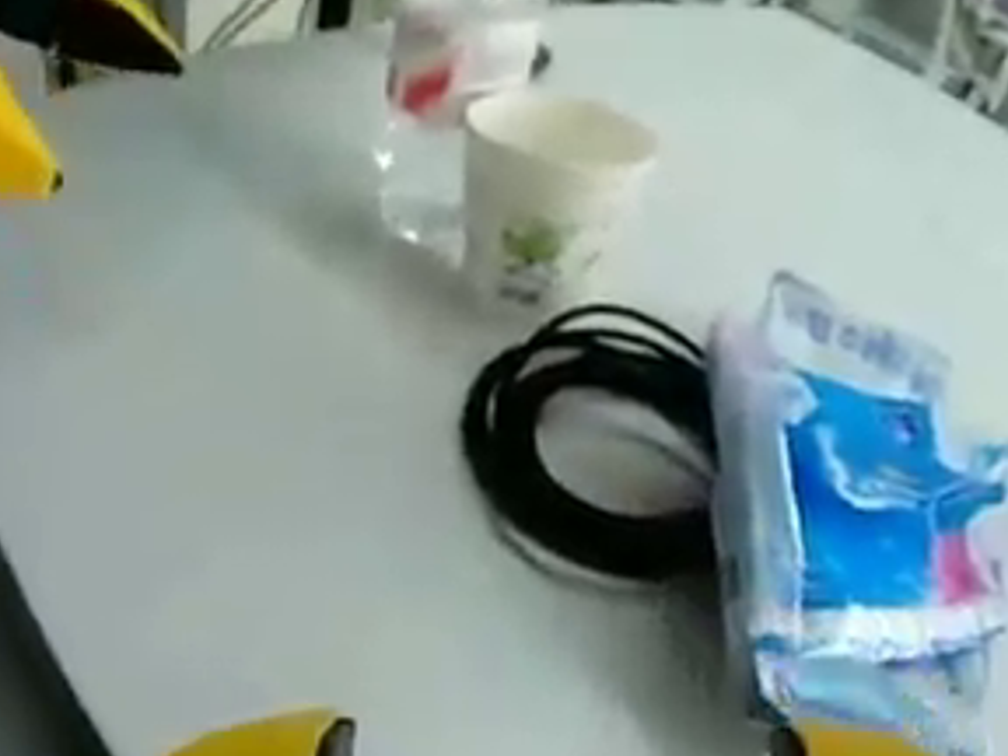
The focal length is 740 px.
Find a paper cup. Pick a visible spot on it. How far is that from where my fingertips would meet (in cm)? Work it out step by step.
Where the fingertips would meet: at (608, 673), depth ≈ 12.8 cm
Paper cup: at (554, 166), depth ≈ 25.0 cm
Ahead = object depth - fingertip depth = 25.0 - 12.8 = 12.2 cm
Right of the fingertips ≈ -0.9 cm
Down from the fingertips ≈ -12.7 cm
Total distance = sqrt(ahead^2 + right^2 + down^2) = sqrt(12.2^2 + (-0.9)^2 + (-12.7)^2) = 17.6 cm
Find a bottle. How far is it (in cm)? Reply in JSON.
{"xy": [467, 22], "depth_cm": 26.1}
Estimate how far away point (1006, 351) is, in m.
0.399
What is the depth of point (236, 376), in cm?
25.4
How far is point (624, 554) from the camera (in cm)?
22.7
